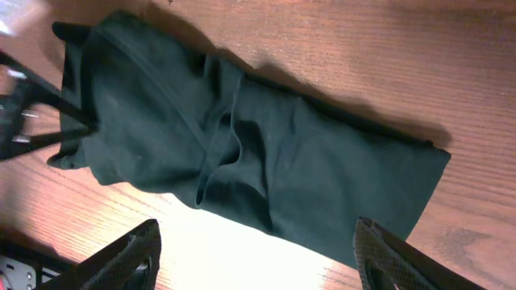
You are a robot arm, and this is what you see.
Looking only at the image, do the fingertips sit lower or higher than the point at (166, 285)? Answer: higher
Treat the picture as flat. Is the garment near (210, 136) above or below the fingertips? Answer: above
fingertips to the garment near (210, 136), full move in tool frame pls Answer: 4.5 cm to the left / 3.0 cm down / 16.7 cm forward
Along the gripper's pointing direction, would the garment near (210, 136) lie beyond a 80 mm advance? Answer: yep
